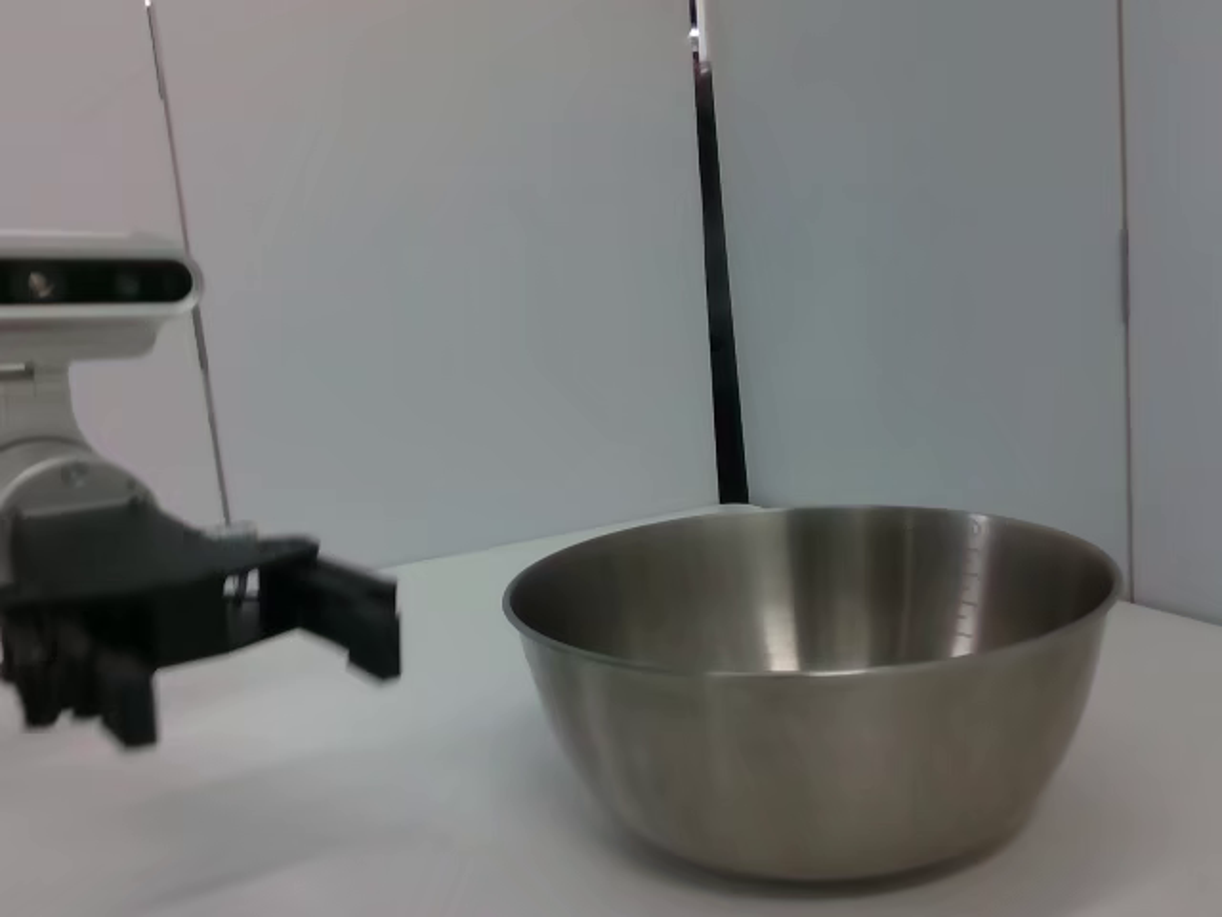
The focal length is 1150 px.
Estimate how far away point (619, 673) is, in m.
0.36
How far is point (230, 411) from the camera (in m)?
0.81
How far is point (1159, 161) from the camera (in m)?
0.59
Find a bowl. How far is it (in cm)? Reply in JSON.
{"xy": [812, 690], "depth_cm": 33.7}
